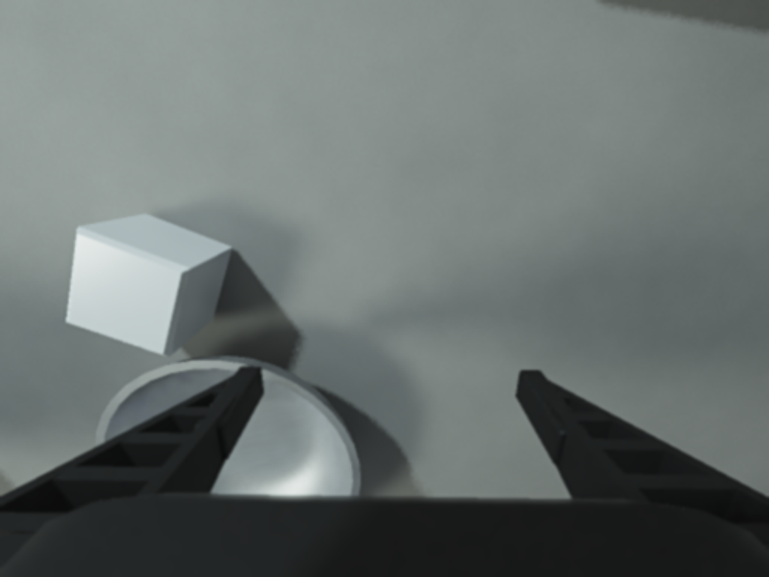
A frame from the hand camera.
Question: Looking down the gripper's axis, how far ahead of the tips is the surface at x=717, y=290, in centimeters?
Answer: 3.3 centimeters

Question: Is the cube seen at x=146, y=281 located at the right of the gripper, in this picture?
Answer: no

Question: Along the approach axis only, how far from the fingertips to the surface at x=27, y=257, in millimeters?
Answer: 34 millimeters

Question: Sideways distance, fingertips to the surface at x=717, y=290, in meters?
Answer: 0.123 meters right

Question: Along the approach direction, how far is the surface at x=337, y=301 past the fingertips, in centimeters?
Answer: 3.3 centimeters

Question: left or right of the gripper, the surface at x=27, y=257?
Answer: left

